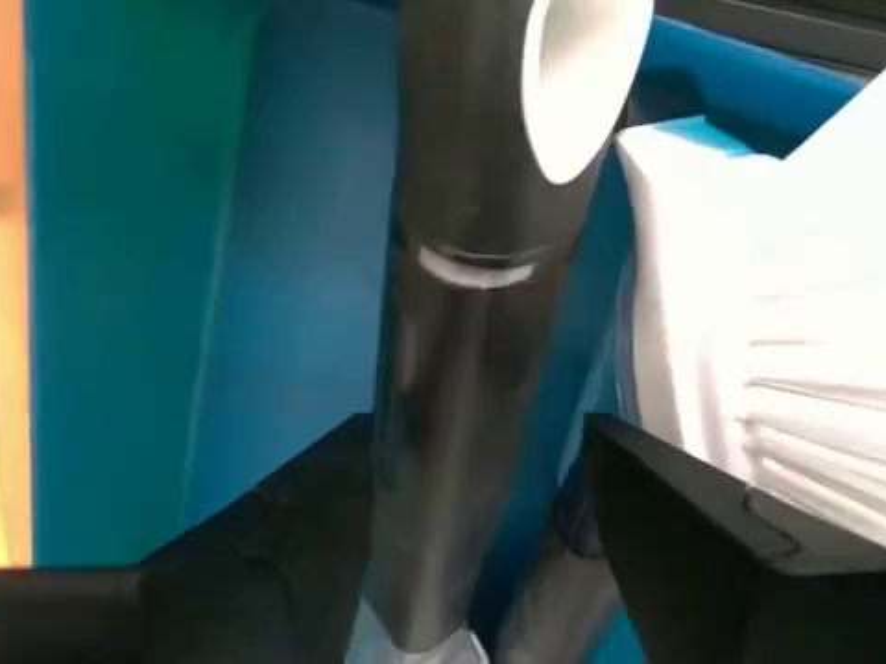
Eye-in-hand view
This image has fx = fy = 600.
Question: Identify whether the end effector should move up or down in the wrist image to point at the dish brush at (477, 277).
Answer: Up.

